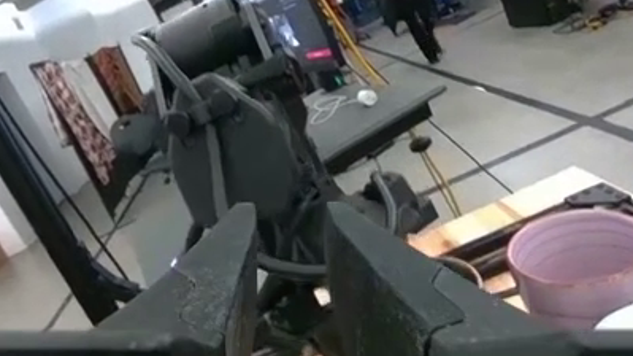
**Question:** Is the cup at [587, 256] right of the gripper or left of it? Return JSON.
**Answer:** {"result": "right"}

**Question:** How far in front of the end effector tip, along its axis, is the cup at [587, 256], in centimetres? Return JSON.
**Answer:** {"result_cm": 21.0}

